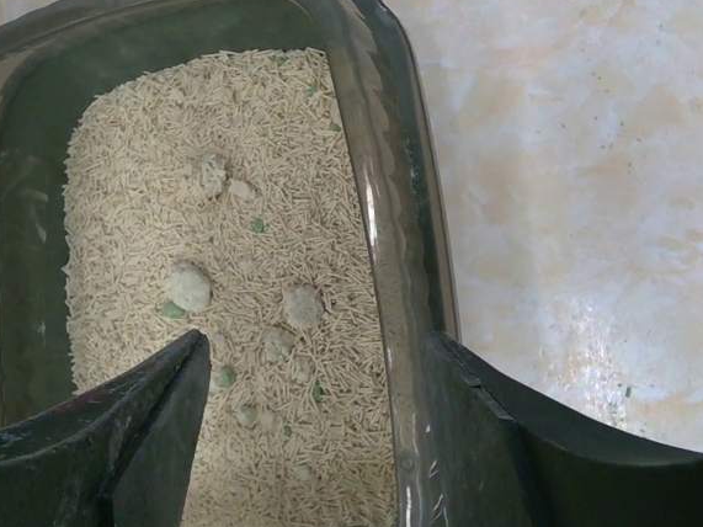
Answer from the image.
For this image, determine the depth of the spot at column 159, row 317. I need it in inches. 12.5 in
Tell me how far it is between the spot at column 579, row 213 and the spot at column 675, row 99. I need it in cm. 7.8 cm
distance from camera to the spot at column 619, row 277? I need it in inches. 11.4 in
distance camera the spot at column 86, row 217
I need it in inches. 13.3 in
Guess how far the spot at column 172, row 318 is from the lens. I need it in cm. 31.6 cm
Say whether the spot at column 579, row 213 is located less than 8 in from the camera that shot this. No
